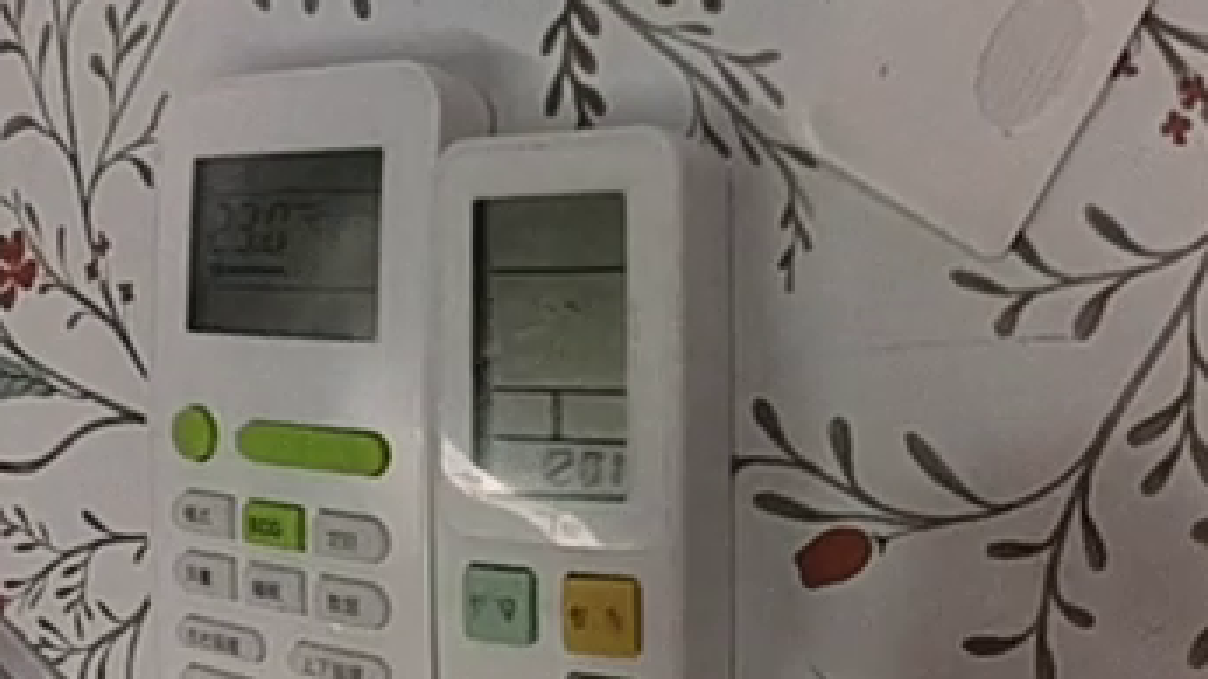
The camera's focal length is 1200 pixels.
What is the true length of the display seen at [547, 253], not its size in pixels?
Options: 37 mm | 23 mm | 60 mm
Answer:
37 mm
